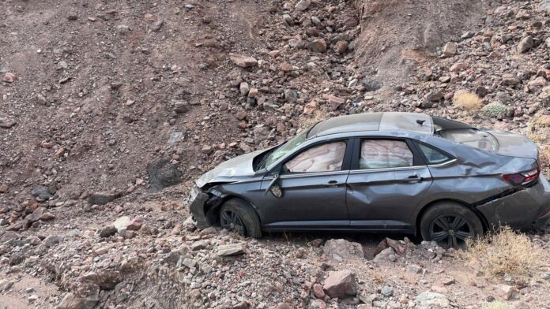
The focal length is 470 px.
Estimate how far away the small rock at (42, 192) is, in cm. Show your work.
Edge pixels: (31, 189), (51, 195)
True span ≈ 40.0 cm
Span in the image = √((51 - 31)² + (195 - 189)²) = 21 px
Depth = focal length · true span / span in the image = 470 · 40.0 / 21 = 895.2 cm
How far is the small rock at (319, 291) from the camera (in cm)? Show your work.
Edge pixels: (315, 283), (321, 299)
True span ≈ 17.0 cm
Span in the image = √((321 - 315)² + (299 - 283)²) = 17 px
Depth = focal length · true span / span in the image = 470 · 17.0 / 17 = 470.0 cm
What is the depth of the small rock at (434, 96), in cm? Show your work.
Edge pixels: (424, 99), (443, 93)
True span ≈ 39.3 cm
Span in the image = √((443 - 424)² + (99 - 93)²) = 20 px
Depth = focal length · true span / span in the image = 470 · 39.3 / 20 = 923.5 cm
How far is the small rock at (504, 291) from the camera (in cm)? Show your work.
Edge pixels: (493, 290), (515, 290)
True span ≈ 21.0 cm
Span in the image = 515 - 493 = 22 px
Depth = focal length · true span / span in the image = 470 · 21.0 / 22 = 448.6 cm
